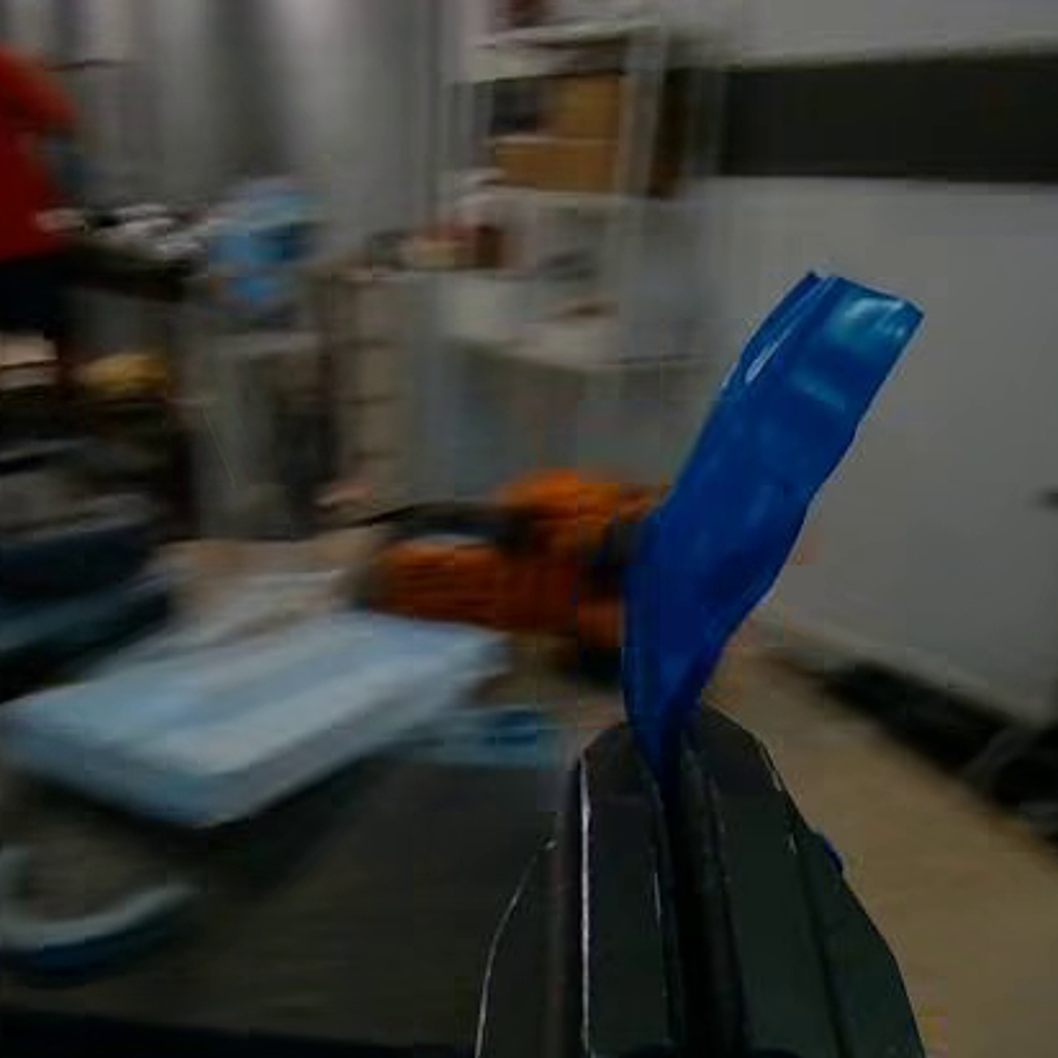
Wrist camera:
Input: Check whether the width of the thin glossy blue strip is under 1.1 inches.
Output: yes
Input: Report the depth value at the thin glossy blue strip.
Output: 3 inches
